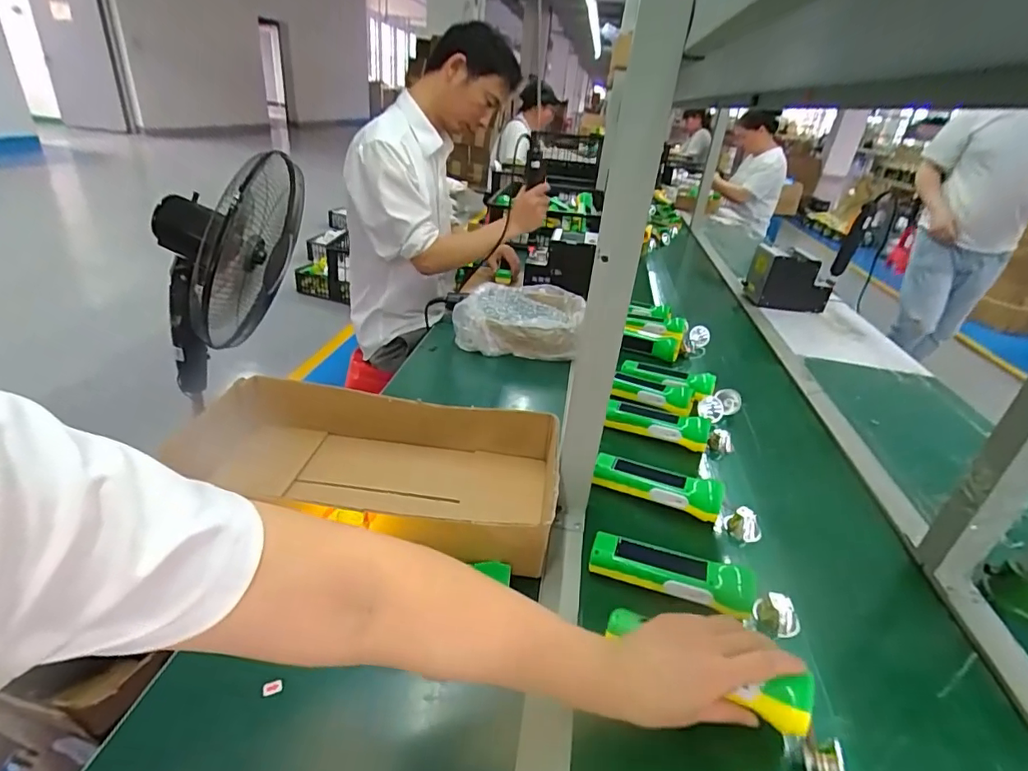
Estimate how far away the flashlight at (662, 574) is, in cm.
54.8
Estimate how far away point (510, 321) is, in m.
1.038
